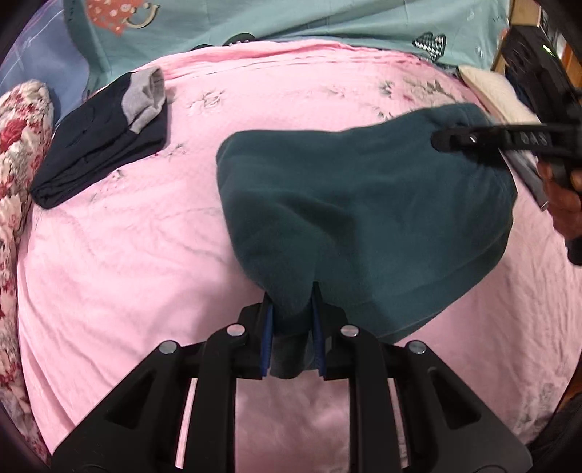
The distance from the camera to point [417, 167] is 16.1 cm.
From the viewpoint of this photo, point [291, 408] is 11.2 cm away.
Point [192, 107] has a depth from the camera of 24.9 cm.
The depth at point [447, 318] is 13.9 cm.
